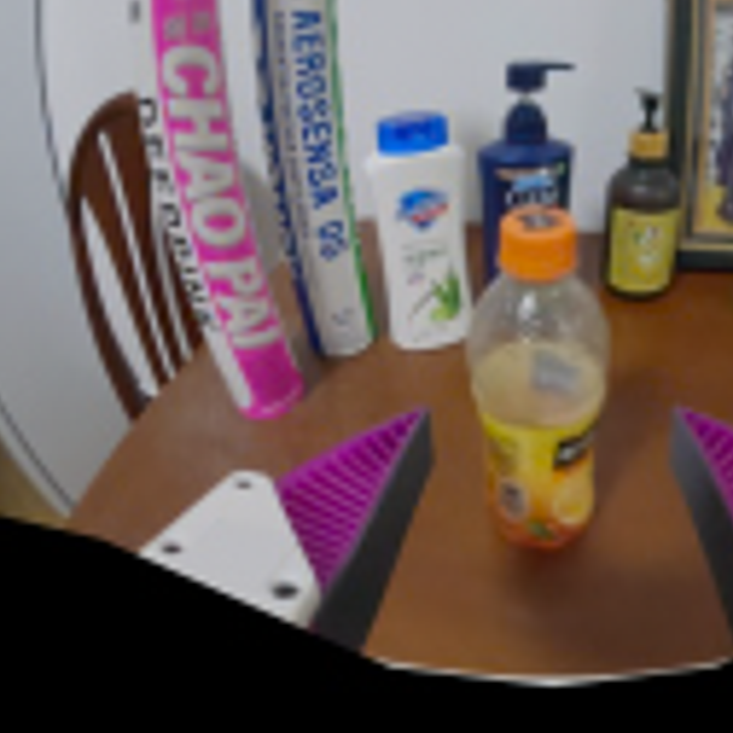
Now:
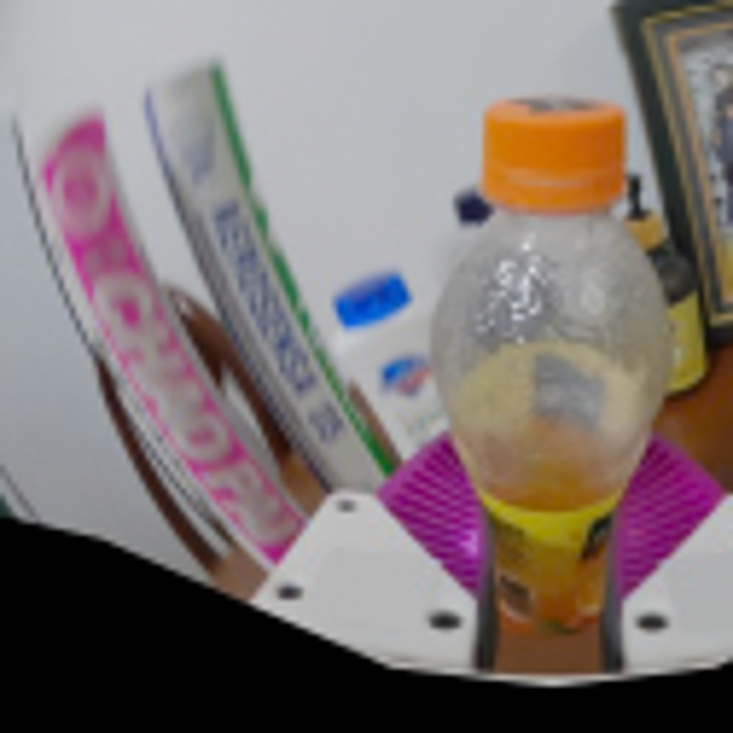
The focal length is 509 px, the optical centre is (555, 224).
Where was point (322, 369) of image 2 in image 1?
[343, 188]
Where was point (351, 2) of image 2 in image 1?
out of view
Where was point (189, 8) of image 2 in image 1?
out of view
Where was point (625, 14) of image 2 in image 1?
out of view
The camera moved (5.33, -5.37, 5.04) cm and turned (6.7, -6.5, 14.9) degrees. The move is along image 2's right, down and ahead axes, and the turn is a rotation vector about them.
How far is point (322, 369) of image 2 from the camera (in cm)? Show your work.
Match in image 1: (343, 188)
Lens distortion: too large to triangulate
Depth ~ 33.7 cm
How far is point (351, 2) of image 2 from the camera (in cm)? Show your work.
Match in image 1: out of view, so can't triangulate
Depth ~ 51.8 cm
